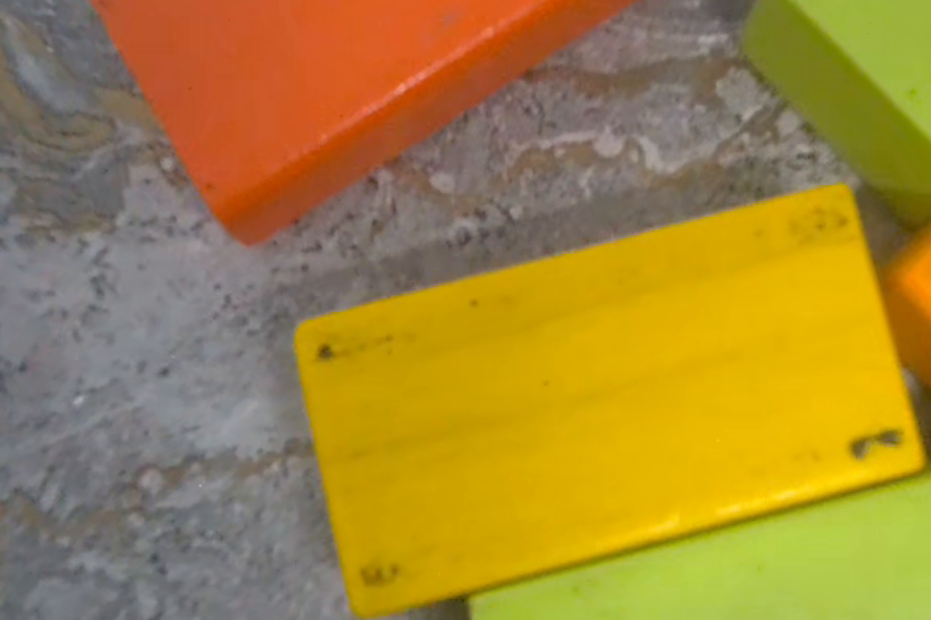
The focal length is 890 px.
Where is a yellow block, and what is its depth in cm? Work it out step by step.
Position in the image: (569, 409)
Endpoints: (321, 474), (887, 327)
Size in the image = √((887 − 321)² + (474 − 327)²) = 585 px
Real size ≈ 5.6 cm
Depth = focal length × real size ÷ size in the image = 890 × 5.6 ÷ 585 = 8.5 cm
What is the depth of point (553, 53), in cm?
10.0
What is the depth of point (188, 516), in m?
0.10
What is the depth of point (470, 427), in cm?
8.6
